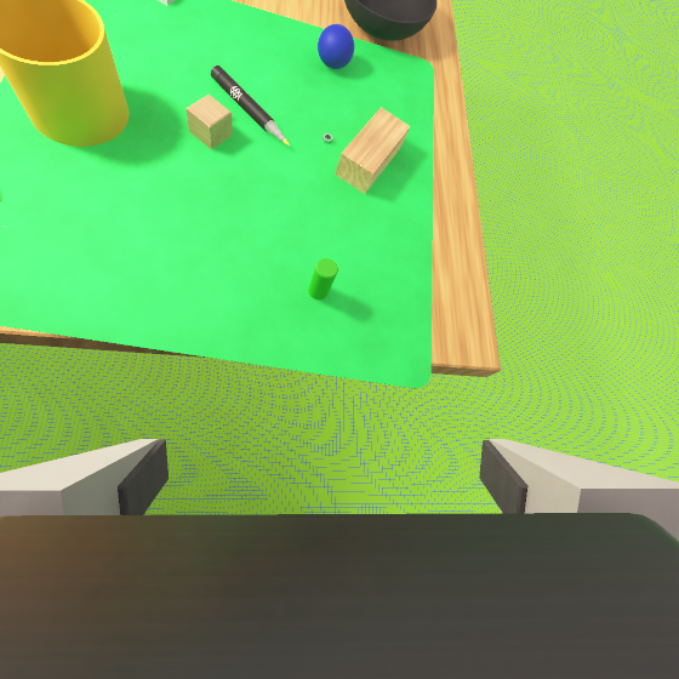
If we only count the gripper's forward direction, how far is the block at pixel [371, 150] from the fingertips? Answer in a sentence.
Along the tool axis, the block at pixel [371, 150] sits beyond the tool tip by 0.338 m.

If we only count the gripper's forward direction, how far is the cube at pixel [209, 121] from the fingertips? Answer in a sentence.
Along the tool axis, the cube at pixel [209, 121] sits beyond the tool tip by 0.313 m.

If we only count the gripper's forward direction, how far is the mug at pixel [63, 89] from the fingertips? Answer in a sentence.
Along the tool axis, the mug at pixel [63, 89] sits beyond the tool tip by 0.258 m.

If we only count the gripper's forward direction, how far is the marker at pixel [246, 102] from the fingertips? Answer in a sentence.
Along the tool axis, the marker at pixel [246, 102] sits beyond the tool tip by 0.360 m.

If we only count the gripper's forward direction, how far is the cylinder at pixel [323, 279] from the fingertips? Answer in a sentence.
Along the tool axis, the cylinder at pixel [323, 279] sits beyond the tool tip by 0.237 m.

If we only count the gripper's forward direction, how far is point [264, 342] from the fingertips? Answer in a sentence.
Along the tool axis, point [264, 342] sits beyond the tool tip by 0.239 m.

